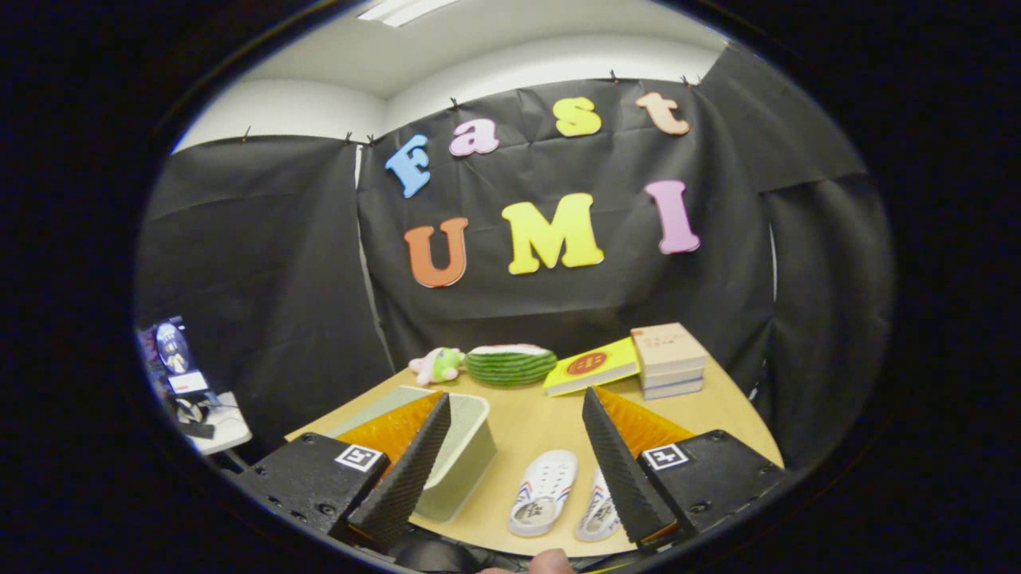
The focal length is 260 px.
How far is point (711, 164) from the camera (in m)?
0.743
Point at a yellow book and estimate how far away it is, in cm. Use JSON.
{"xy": [593, 367], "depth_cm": 69.2}
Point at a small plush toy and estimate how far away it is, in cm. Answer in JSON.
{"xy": [437, 365], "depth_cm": 90.2}
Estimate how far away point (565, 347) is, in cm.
109.2
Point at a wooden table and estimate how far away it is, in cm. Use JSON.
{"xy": [550, 423], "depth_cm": 53.1}
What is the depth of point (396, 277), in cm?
138.5
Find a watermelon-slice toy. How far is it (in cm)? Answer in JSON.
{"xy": [510, 364], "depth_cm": 76.3}
